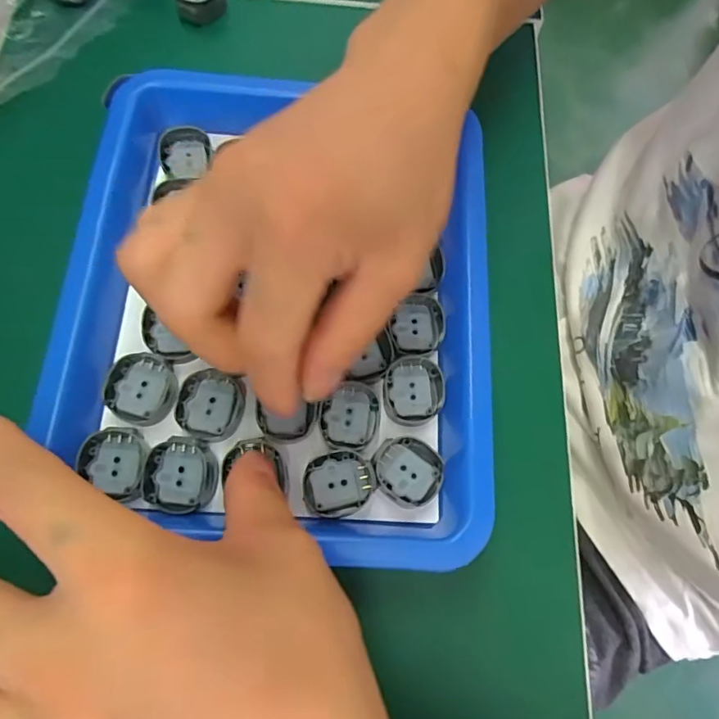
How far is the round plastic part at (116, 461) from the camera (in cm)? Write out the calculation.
Edge pixels: (122, 428), (122, 503)
Real size: about 2.9 cm
Apparent size = 503 - 428 = 75 px
Focal length: about 520 px
Distance = focal length * real size / apparent size = 520 * 2.9 / 75 = 20.1 cm
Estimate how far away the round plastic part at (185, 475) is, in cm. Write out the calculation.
Edge pixels: (180, 436), (180, 515)
Real size: about 3.0 cm
Apparent size = 515 - 436 = 79 px
Distance = focal length * real size / apparent size = 520 * 3.0 / 79 = 19.7 cm
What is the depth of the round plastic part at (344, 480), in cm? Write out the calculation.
Edge pixels: (303, 484), (376, 484)
Real size: about 2.9 cm
Apparent size = 376 - 303 = 73 px
Distance = focal length * real size / apparent size = 520 * 2.9 / 73 = 20.7 cm
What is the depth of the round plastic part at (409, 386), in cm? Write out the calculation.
Edge pixels: (414, 356), (414, 425)
Real size: about 3.0 cm
Apparent size = 425 - 356 = 69 px
Distance = focal length * real size / apparent size = 520 * 3.0 / 69 = 22.6 cm
